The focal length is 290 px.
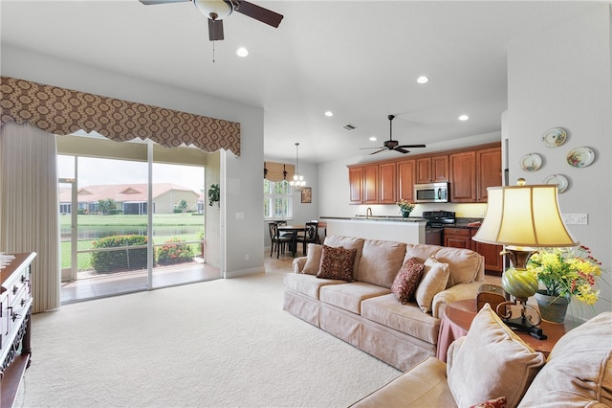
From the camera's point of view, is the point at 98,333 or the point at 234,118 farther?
the point at 234,118

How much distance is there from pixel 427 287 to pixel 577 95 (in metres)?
2.28

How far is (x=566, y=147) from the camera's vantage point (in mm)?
2771

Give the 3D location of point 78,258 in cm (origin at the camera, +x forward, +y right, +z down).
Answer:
(460, -355, 84)

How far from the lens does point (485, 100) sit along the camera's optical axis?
15.4 ft

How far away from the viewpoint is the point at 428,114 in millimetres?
5434

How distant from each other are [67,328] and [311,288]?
2.58m

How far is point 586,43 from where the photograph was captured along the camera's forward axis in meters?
2.66

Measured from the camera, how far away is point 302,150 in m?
8.57

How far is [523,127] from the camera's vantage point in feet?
9.95

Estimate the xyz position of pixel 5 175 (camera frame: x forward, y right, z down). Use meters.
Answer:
(3.29, -3.36, -0.32)

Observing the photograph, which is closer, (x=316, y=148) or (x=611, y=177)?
(x=611, y=177)

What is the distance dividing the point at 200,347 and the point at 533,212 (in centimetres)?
270

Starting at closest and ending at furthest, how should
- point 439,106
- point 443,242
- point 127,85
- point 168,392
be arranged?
point 168,392 → point 127,85 → point 439,106 → point 443,242

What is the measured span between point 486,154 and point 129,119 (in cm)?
647

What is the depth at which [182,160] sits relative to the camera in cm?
512

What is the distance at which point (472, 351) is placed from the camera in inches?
47.1

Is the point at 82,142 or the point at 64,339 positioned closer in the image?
the point at 64,339

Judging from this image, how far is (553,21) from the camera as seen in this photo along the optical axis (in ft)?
9.10

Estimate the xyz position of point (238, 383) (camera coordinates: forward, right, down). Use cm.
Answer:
(214, -49, 130)

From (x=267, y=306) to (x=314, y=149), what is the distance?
558 cm

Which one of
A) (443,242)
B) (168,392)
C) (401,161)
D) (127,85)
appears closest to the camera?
(168,392)

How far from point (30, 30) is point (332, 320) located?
14.1ft
